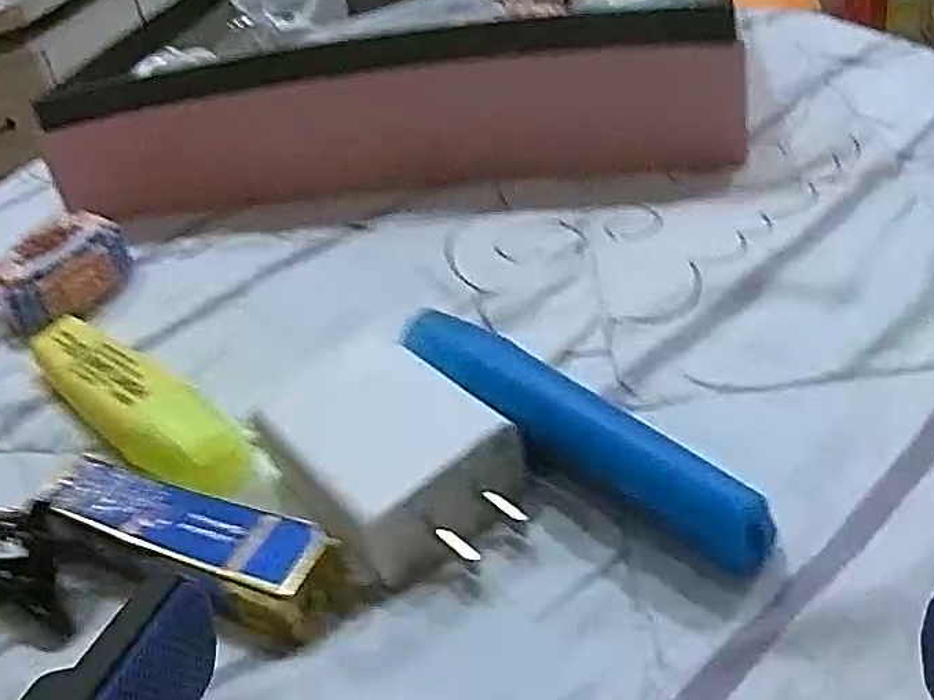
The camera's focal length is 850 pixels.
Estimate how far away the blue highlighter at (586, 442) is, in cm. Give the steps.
True size ≈ 1.7 cm
Edges: (567, 473), (610, 403)
Size in the image = √((610 − 567)² + (473 − 403)²) = 82 px
Distance from the camera = focal length × true size / size in the image = 850 × 1.7 / 82 = 17.6 cm
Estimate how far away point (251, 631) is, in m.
0.154
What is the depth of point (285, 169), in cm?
29.4
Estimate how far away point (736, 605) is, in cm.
14.6
